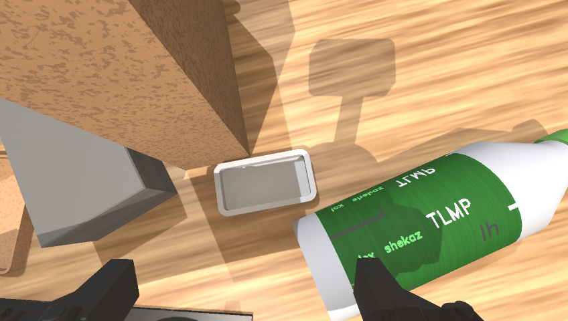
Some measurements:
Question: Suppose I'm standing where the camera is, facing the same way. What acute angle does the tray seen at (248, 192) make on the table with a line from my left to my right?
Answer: 10°

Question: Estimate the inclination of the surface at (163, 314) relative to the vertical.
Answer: 90°

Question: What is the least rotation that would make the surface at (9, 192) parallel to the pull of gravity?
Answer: 90°

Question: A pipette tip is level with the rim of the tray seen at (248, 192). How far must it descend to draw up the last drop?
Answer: 0.008 meters

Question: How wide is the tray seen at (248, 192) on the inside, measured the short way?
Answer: 0.029 meters

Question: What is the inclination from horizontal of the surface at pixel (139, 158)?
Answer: 90°

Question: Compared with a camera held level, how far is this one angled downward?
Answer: 78°

